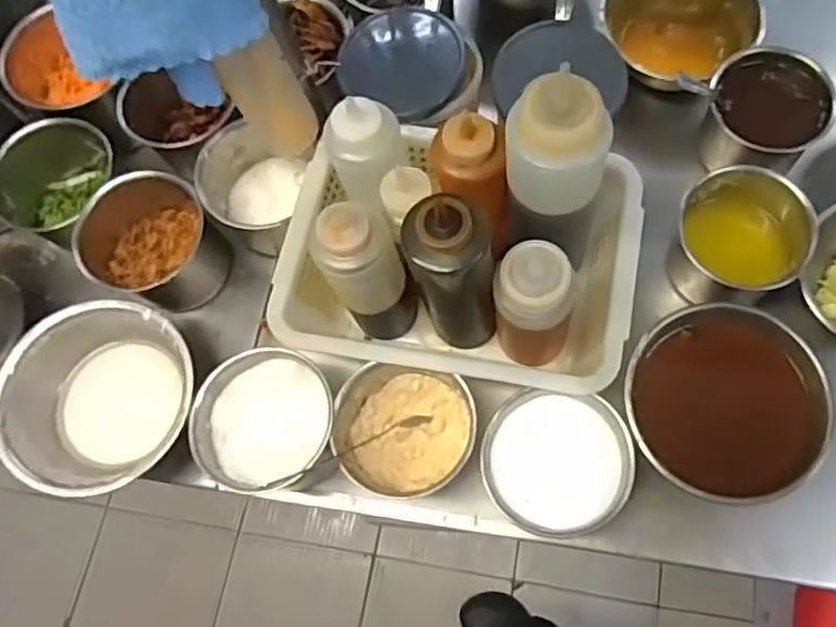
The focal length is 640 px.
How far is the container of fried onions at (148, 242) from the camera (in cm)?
63.8
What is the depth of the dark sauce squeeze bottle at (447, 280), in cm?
54.1
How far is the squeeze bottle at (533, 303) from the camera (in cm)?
56.1
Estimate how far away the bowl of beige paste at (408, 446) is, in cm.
57.5
